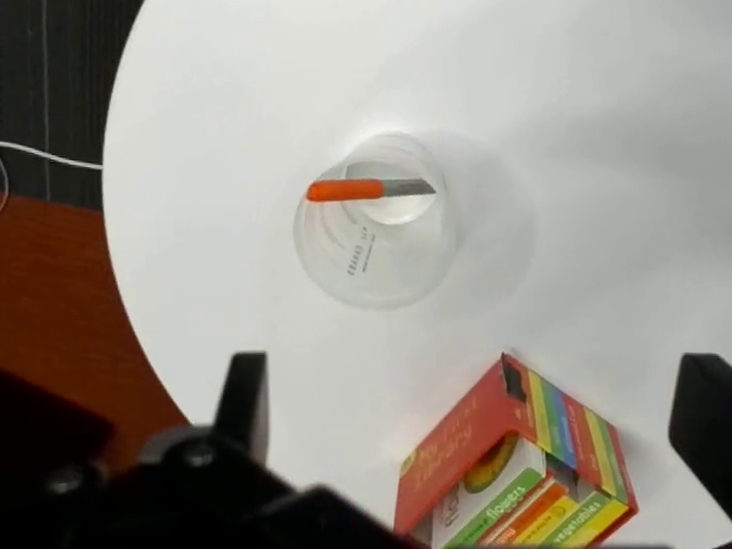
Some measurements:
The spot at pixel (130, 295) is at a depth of 0.60 m.
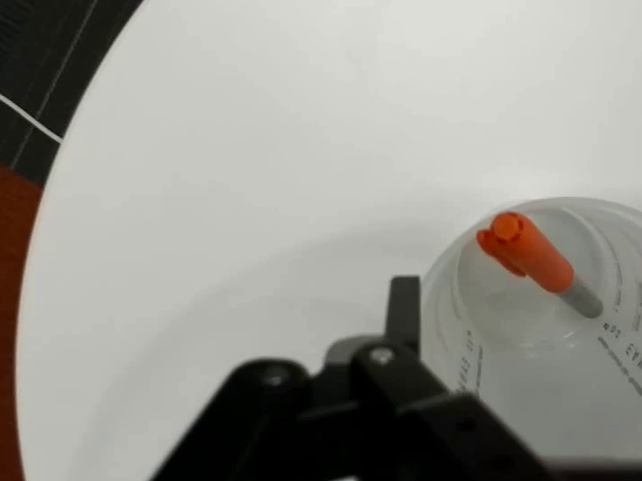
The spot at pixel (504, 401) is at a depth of 0.29 m.
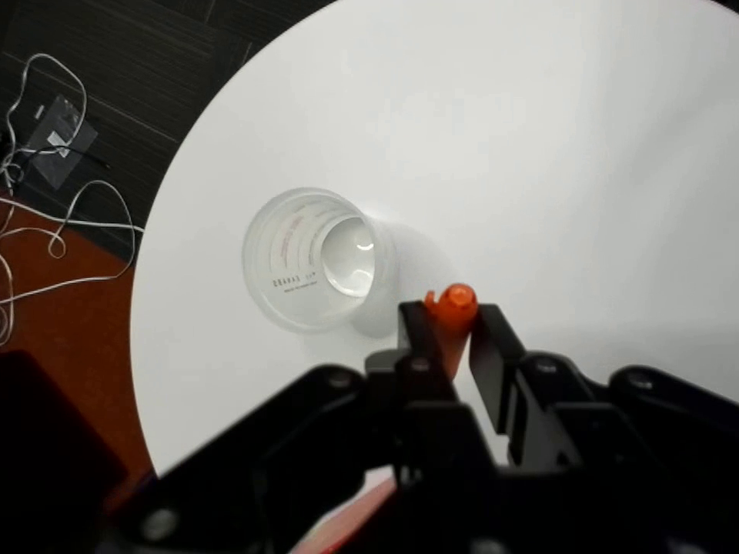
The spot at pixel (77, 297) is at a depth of 1.46 m.
